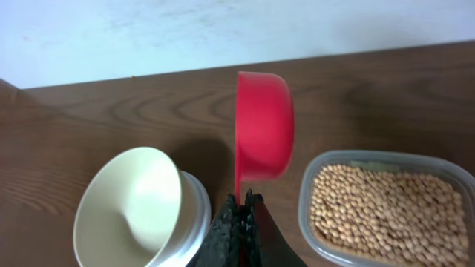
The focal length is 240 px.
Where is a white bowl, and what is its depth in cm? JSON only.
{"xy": [137, 216], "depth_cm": 37.0}
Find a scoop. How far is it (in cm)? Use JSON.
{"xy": [264, 107], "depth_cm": 9.5}
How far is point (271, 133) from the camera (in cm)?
9.3
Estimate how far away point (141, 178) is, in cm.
37.7
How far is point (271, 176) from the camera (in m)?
0.10
